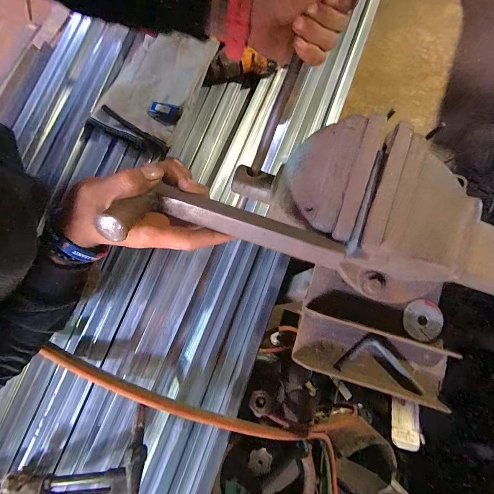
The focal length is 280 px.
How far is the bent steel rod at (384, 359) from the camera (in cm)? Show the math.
Opposite edges: (333, 364), (423, 392)
Physical size ≈ 14.2 cm
Apparent size = √((423 - 333)² + (392 - 364)²) = 94 px
Distance from the camera = focal length × physical size / apparent size = 280 × 14.2 / 94 = 42.3 cm
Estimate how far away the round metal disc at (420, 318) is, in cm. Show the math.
Opposite edges: (423, 298), (423, 342)
Physical size ≈ 6.8 cm
Apparent size = 342 - 298 = 44 px
Distance from the camera = focal length × physical size / apparent size = 280 × 6.8 / 44 = 43.3 cm
